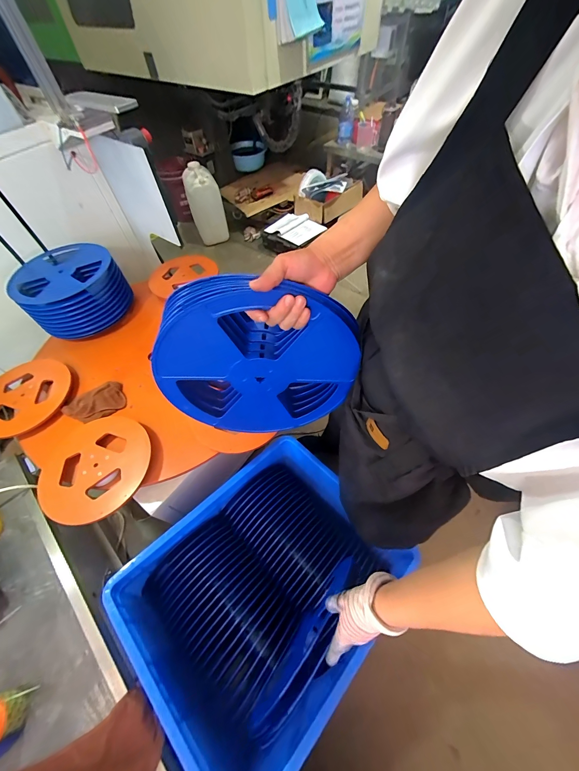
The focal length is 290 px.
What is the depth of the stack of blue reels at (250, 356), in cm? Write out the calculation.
Edges: (150, 356), (361, 356)
True size ~ 35.0 cm
Size in pixels = 361 - 150 = 211 px
Distance from the camera = focal length * true size / size in pixels = 290 * 35.0 / 211 = 48.1 cm
